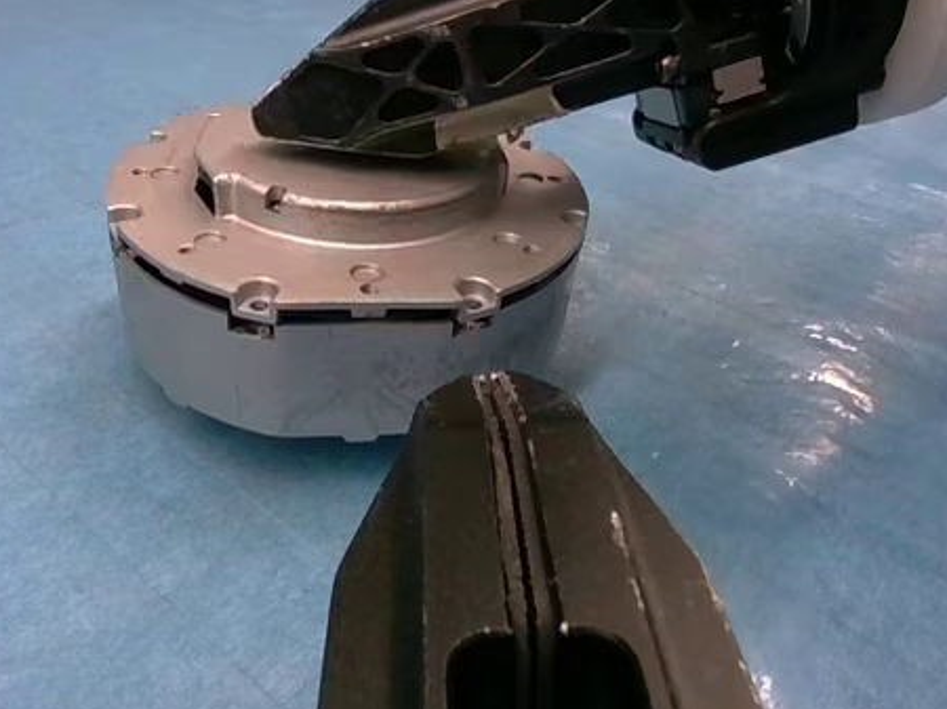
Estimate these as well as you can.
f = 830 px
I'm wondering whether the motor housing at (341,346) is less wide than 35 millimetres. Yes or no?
No.
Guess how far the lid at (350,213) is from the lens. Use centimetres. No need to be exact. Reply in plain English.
Relative to the camera, the lid at (350,213) sits at a depth of 14 centimetres.
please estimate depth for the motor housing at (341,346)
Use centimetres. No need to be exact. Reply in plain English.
The depth of the motor housing at (341,346) is 13 centimetres.
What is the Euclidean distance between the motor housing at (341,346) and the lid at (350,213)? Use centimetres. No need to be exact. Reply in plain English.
The lid at (350,213) lies at a distance from the motor housing at (341,346) of about 2 centimetres.
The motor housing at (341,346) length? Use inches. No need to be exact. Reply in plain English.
The longest side of the motor housing at (341,346) is approximately 3 inches.
